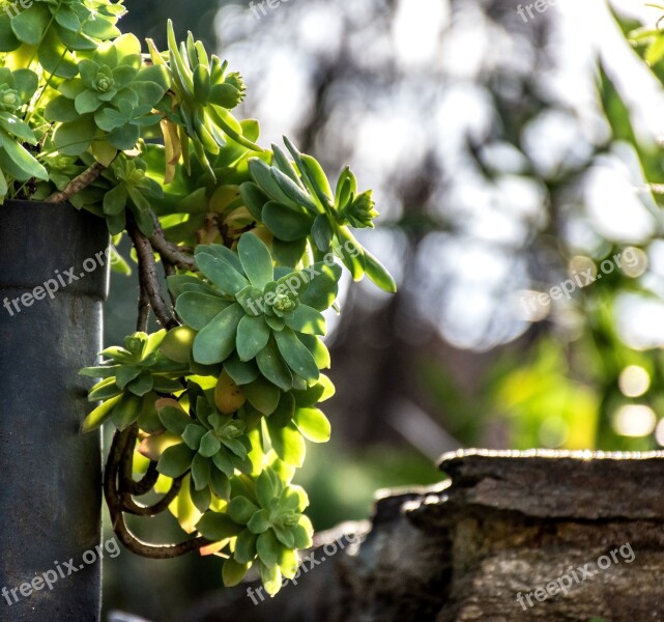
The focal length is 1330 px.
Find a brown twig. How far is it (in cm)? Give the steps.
Location: (120, 517)
Endpoints: (109, 452), (165, 558)
Span in pixels = √((165 − 109)² + (558 − 452)²) = 120 px
True span ≈ 7.2 cm
Depth = focal length × true span / span in pixels = 1330 × 7.2 / 120 = 79.8 cm
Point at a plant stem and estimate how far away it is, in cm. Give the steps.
Location: (150, 276)
Endpoints: (127, 215), (168, 329)
Span in pixels = √((168 − 127)² + (329 − 215)²) = 121 px
True span ≈ 7.2 cm
Depth = focal length × true span / span in pixels = 1330 × 7.2 / 121 = 79.1 cm
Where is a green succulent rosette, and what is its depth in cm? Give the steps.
Location: (258, 312)
Endpoints: (190, 283), (322, 347)
Span in pixels = √((322 − 190)² + (347 − 283)²) = 147 px
True span ≈ 8.0 cm
Depth = focal length × true span / span in pixels = 1330 × 8.0 / 147 = 72.4 cm
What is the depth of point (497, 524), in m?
0.896
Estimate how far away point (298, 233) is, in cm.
78.3
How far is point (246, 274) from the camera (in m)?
0.732
